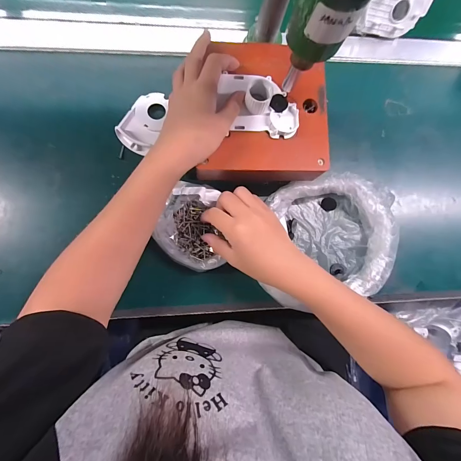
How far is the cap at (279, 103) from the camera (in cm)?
30.9
